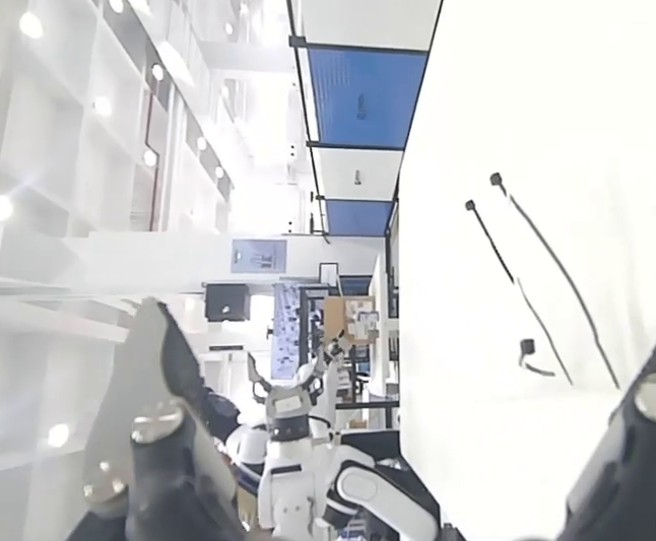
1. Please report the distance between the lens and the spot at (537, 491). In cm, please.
23.7 centimeters
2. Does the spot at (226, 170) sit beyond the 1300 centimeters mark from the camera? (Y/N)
N
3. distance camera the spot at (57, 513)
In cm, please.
665.8 centimeters
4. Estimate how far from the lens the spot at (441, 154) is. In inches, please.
20.7 inches
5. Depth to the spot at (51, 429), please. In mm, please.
6715 millimeters
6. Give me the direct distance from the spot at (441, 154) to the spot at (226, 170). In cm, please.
827.3 centimeters
